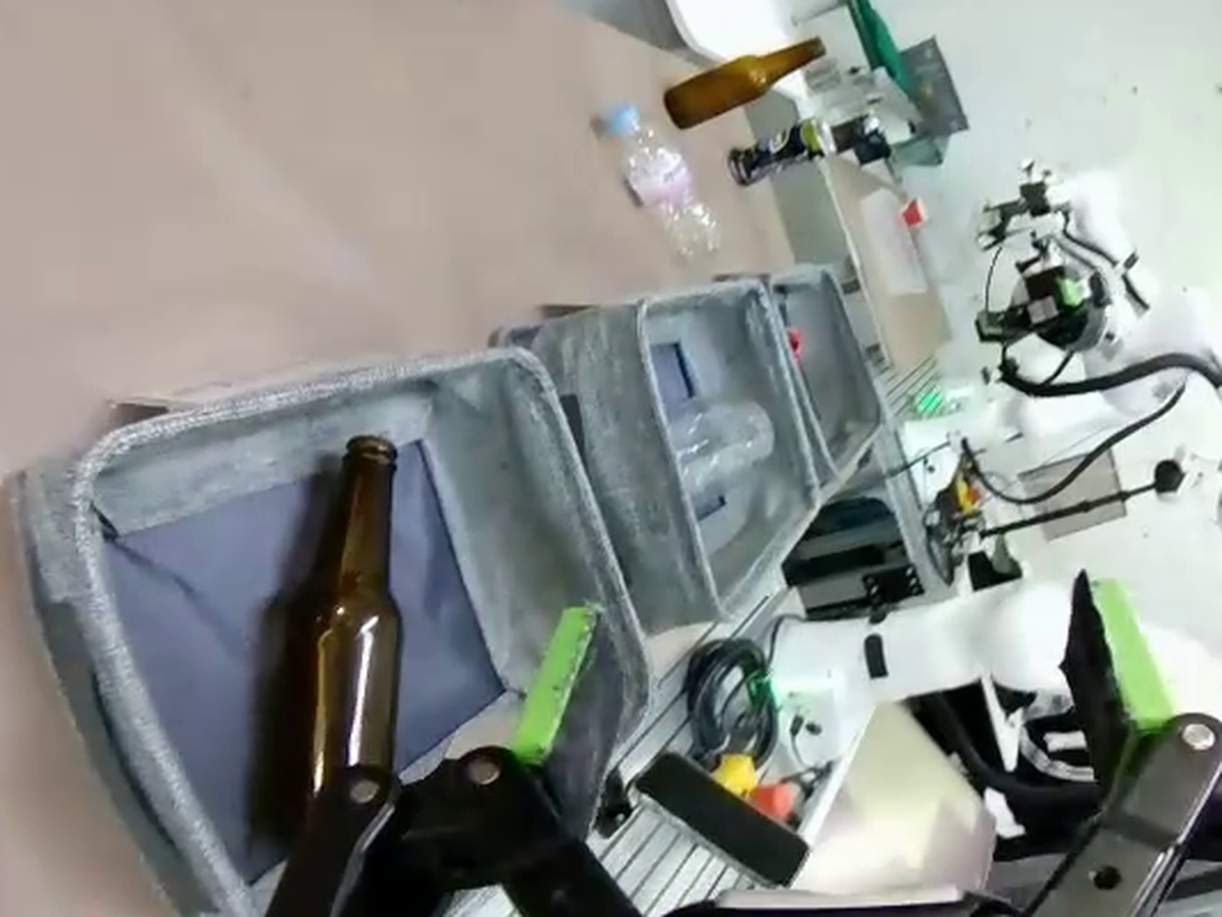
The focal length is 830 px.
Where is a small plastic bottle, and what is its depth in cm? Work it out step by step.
Location: (656, 170)
Opposite edges: (636, 196), (687, 169)
Size in the image = sqrt((687 - 636)^2 + (196 - 169)^2) = 58 px
Real size: about 5.6 cm
Depth = focal length * real size / size in the image = 830 * 5.6 / 58 = 80.1 cm
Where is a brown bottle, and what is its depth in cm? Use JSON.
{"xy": [727, 88], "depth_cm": 91.0}
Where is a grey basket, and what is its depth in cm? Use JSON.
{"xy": [711, 340], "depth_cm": 77.0}
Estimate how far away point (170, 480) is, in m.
0.299
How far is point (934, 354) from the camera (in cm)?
240.7
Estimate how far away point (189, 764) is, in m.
0.273
